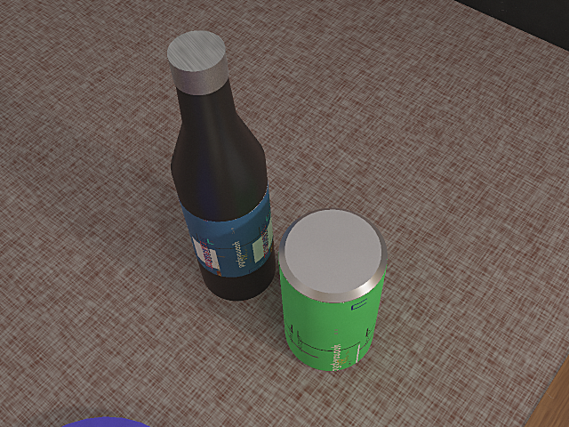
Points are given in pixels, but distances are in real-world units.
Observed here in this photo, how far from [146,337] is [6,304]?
11.8 cm

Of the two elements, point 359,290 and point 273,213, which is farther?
point 273,213

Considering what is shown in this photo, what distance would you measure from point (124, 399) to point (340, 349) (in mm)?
162

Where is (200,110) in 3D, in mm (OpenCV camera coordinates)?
(-45, -55, 353)

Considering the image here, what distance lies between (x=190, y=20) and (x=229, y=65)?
81 mm

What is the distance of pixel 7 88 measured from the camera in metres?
0.649

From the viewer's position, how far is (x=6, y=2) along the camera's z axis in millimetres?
722

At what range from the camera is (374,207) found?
0.556 meters

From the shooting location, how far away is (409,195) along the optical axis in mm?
562

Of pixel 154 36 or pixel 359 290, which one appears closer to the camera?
pixel 359 290

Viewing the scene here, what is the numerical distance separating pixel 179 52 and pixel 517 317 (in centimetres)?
32.4

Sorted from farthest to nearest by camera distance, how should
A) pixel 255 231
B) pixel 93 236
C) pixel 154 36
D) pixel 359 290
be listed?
pixel 154 36, pixel 93 236, pixel 255 231, pixel 359 290

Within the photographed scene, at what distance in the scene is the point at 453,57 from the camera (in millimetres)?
651

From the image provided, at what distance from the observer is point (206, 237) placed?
1.437 ft

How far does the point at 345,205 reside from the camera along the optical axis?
55.8 cm

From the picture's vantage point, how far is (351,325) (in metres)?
0.412

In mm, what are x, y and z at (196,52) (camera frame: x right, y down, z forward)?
(-45, -82, 336)
